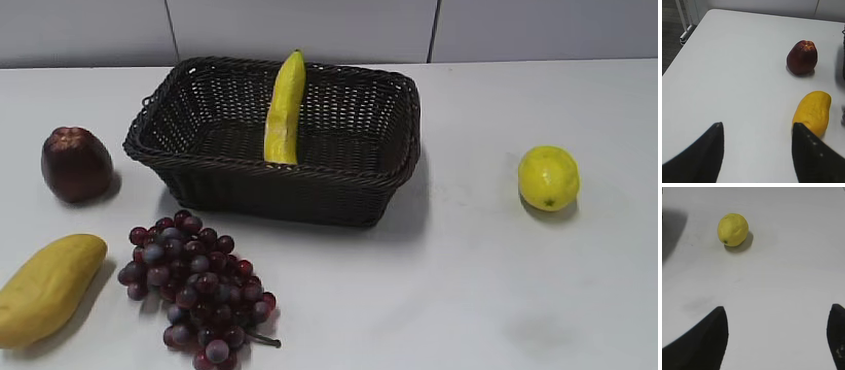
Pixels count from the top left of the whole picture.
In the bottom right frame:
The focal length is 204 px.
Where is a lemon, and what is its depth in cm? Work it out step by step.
Pixel: (733, 230)
Edge pixels: (733, 213), (733, 246)
Span in pixels = 246 - 213 = 33 px
Actual span ≈ 6.6 cm
Distance from the camera = focal length * actual span / span in pixels = 204 * 6.6 / 33 = 40.8 cm
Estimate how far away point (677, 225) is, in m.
0.470
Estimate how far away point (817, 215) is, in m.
0.492
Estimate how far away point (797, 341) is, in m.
0.313
